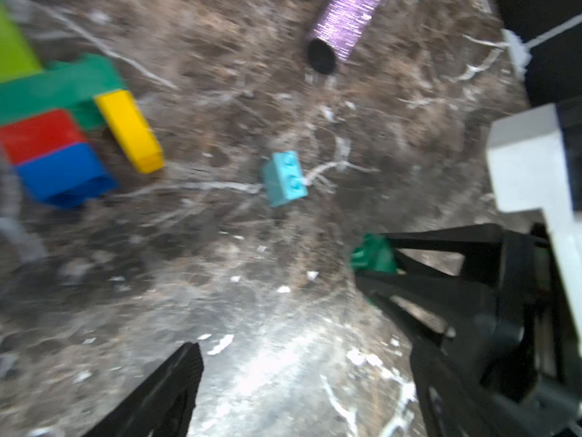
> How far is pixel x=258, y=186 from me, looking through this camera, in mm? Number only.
205
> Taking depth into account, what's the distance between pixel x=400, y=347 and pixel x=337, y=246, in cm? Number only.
11.8
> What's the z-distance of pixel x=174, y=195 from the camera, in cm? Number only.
18.2
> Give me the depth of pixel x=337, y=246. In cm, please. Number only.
22.8
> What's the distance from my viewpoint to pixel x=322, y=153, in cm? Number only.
23.1
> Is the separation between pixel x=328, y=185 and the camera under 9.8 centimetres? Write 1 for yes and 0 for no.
0
